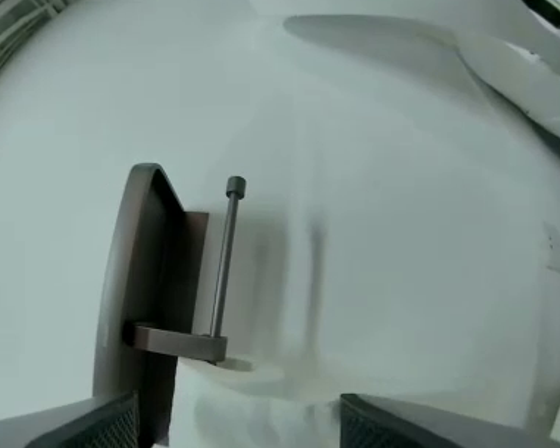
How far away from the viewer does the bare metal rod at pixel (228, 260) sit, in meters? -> It's about 0.158 m away.
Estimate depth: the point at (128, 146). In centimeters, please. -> It's about 29.6 cm away.
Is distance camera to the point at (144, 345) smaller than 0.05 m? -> No
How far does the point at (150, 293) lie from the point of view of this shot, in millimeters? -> It's roughly 169 mm from the lens.
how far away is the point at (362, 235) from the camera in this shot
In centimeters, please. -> Roughly 26.1 cm from the viewpoint.
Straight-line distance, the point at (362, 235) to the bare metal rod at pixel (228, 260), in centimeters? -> Straight line: 16.9 cm.
